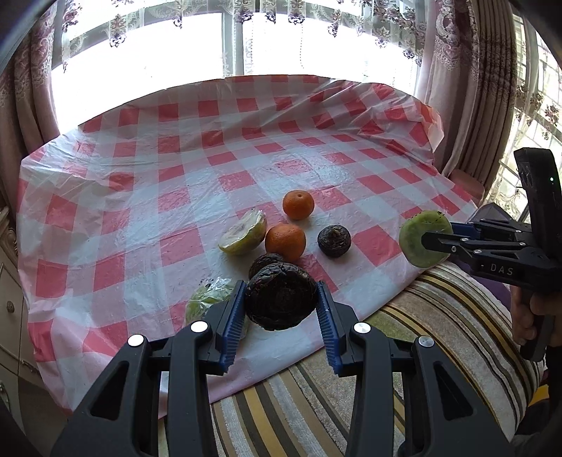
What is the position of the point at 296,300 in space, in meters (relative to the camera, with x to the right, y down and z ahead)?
(0.007, 0.035, 0.110)

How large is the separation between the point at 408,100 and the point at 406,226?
45.5 centimetres

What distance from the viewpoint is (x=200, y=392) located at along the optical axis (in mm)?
47

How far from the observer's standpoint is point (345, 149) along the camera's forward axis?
477 mm

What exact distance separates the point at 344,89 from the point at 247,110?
0.304 m

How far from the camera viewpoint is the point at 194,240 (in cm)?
26.0

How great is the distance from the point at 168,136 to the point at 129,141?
0.104m

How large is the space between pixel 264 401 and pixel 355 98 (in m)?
0.721

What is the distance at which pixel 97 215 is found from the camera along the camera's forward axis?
27.3 cm

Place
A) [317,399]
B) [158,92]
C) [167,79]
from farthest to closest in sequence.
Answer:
[167,79]
[158,92]
[317,399]

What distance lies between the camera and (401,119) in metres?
0.449

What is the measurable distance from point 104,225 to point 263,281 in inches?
13.28

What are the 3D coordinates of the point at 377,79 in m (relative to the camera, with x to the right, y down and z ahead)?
(0.445, -0.719, 0.746)

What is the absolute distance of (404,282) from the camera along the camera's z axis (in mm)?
216

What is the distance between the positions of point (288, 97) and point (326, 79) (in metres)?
0.171

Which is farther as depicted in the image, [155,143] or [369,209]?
[155,143]

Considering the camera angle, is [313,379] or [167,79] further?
[167,79]

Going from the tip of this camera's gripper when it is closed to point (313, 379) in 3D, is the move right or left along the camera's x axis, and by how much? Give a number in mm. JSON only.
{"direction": "right", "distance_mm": 25}

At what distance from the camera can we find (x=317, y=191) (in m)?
0.340

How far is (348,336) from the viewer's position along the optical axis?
0.243 ft

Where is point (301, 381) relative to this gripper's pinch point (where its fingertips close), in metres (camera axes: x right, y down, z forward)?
(0.016, 0.085, 0.014)

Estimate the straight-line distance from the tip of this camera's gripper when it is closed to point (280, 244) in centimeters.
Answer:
8.8

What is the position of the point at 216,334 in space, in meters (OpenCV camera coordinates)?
(-0.025, 0.039, 0.074)

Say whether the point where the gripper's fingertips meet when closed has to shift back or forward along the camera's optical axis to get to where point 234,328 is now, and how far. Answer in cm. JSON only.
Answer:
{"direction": "back", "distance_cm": 4.4}

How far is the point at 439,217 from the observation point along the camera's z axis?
6.89 inches

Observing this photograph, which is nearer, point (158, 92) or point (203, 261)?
point (203, 261)

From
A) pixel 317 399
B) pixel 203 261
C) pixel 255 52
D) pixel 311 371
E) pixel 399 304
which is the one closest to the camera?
pixel 317 399
